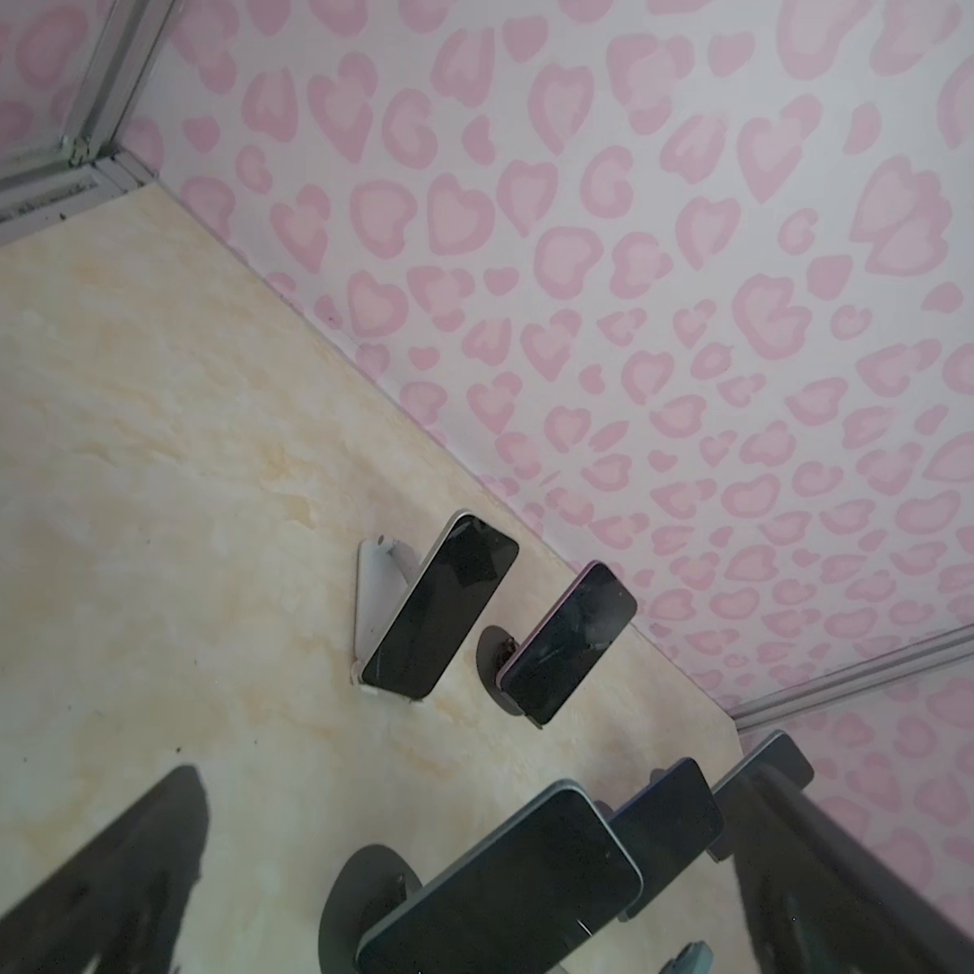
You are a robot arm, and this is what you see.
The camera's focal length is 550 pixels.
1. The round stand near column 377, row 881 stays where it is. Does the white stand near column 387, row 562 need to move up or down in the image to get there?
Down
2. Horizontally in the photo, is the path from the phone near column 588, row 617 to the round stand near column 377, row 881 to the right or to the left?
Left
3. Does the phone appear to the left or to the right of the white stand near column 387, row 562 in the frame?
Right
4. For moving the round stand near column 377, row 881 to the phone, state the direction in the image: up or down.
Up
